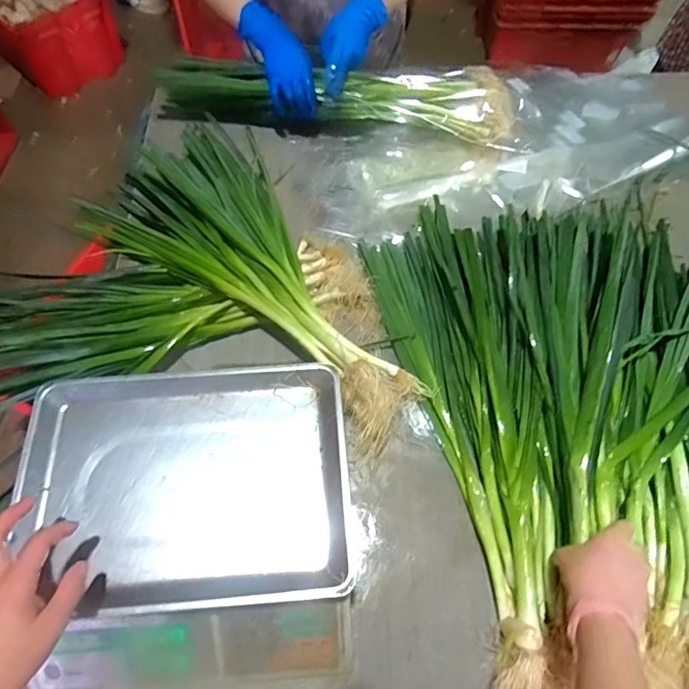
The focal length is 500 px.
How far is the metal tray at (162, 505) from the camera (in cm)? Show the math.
Endpoints: (13, 489), (349, 489)
Actual size ≈ 35.5 cm
Apparent size = 349 − 13 = 336 px
Depth = focal length × actual size ÷ apparent size = 500 × 35.5 ÷ 336 = 52.8 cm
